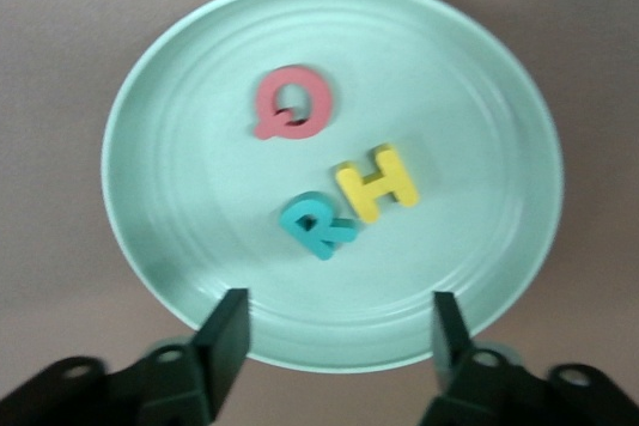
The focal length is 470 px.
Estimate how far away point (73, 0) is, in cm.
19.1
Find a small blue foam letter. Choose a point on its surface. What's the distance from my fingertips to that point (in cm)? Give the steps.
Where the fingertips would meet: pixel (340, 326), depth ~ 16.4 cm
Small blue foam letter: pixel (309, 218), depth ~ 22.8 cm
Ahead = object depth - fingertip depth = 22.8 - 16.4 = 6.4 cm
Right of the fingertips ~ -1.9 cm
Down from the fingertips ~ -2.9 cm
Total distance = sqrt(ahead**2 + right**2 + down**2) = sqrt(6.4**2 + (-1.9)**2 + (-2.9)**2) = 7.3 cm
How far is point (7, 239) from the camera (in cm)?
24.1
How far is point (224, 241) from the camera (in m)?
0.238
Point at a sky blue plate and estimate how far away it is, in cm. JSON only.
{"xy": [196, 190], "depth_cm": 22.5}
